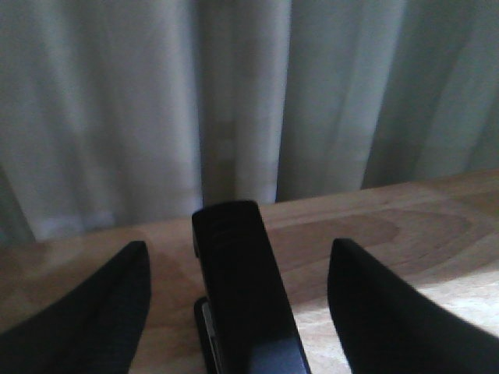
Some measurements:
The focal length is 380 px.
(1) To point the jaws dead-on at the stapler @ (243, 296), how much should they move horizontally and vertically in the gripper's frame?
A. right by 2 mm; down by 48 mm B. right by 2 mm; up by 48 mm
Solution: A
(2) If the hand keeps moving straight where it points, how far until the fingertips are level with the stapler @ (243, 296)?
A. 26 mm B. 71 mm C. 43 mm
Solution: C
